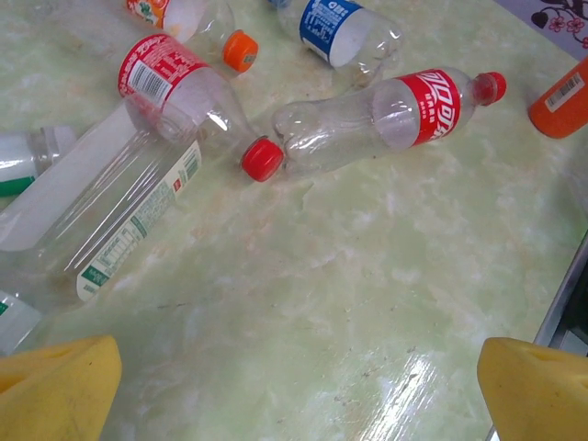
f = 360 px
Consider two statements: the white-labelled bottle at [402, 112] is to the right of the orange bottle at [558, 114], and the white-labelled bottle at [402, 112] is to the left of the orange bottle at [558, 114]. Which statement fails, the first claim or the second claim?
a: the second claim
b: the first claim
Answer: b
Scanning the gripper left-to-right across the camera view, does it line up with the orange bottle at [558, 114] before or after crossing where it is now?
a: before
b: after
Answer: b
Stitching this image onto the right end of a panorama, would the white-labelled bottle at [402, 112] sit nearer the stitch line than the far edge?
a: yes
b: no
Answer: b
